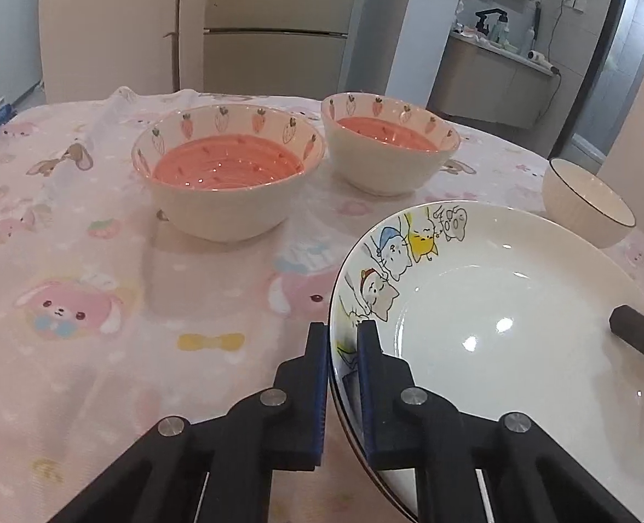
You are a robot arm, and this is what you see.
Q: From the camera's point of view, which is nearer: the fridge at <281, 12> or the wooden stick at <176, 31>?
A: fridge
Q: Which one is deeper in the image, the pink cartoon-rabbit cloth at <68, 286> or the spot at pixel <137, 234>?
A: spot at pixel <137, 234>
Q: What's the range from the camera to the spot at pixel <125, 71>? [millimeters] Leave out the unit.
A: 1229
